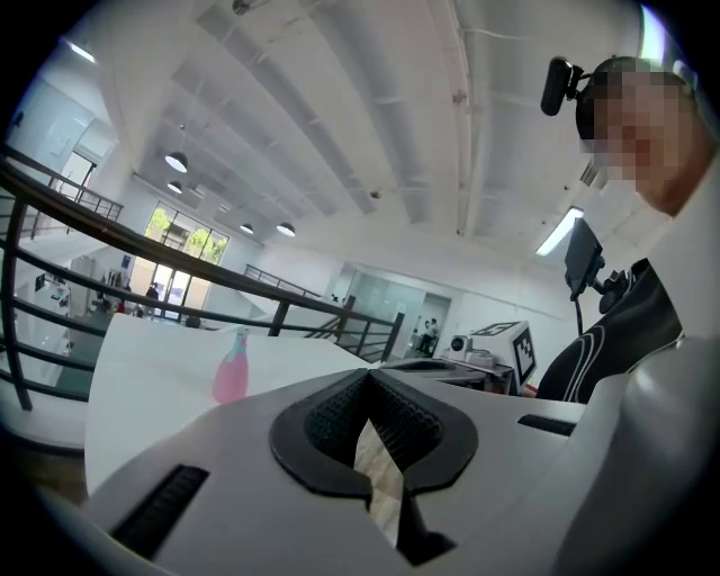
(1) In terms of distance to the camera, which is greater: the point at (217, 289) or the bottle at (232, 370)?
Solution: The farther one is the point at (217, 289).
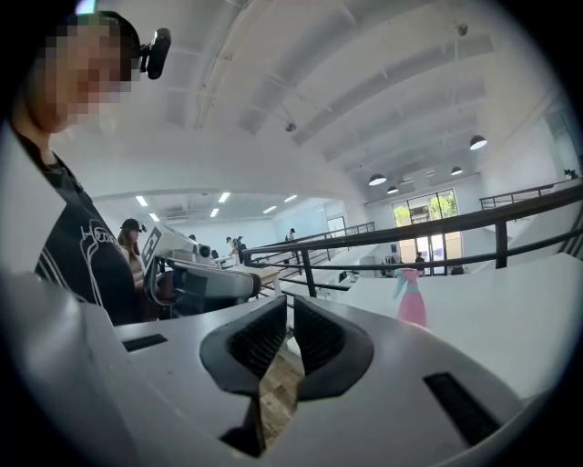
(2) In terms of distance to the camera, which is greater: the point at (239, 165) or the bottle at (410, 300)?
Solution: The farther one is the point at (239, 165).
